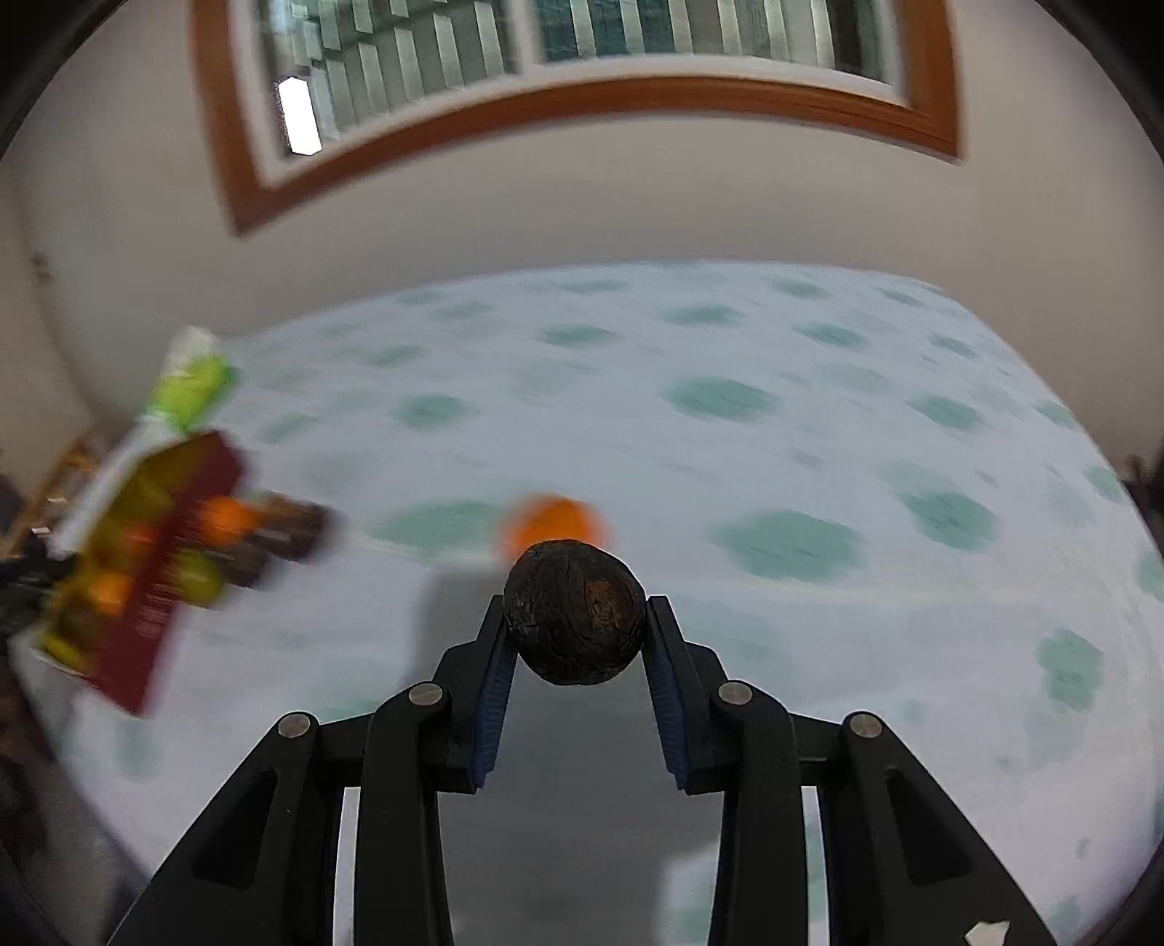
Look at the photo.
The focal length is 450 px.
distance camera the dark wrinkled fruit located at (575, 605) About 103 mm.
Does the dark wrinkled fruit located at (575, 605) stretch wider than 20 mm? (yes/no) Yes
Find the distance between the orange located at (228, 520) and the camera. 219 mm or so.
